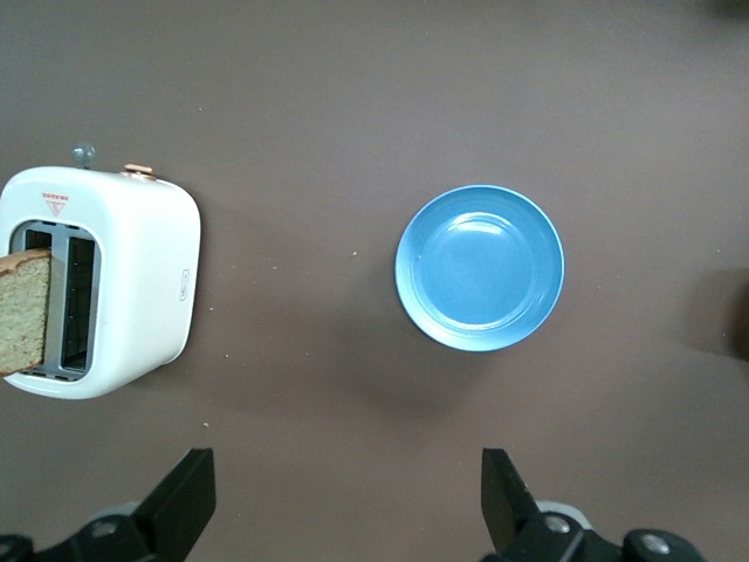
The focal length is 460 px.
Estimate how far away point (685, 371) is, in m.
0.56
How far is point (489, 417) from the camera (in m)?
0.58
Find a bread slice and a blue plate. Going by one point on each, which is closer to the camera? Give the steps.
Bread slice: at (25, 269), depth ≈ 39.6 cm
Blue plate: at (480, 260), depth ≈ 55.3 cm
Compare the depths: 39.6 < 55.3
Answer: bread slice
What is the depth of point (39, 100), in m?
0.56
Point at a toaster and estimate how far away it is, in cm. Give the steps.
Position in the image: (121, 233)
Edge pixels: (99, 171), (102, 394)
Span in the image = √((102 - 99)² + (394 - 171)²) = 223 px
Physical span ≈ 21.3 cm
Distance = focal length · physical span / span in the image = 460 · 21.3 / 223 = 43.9 cm
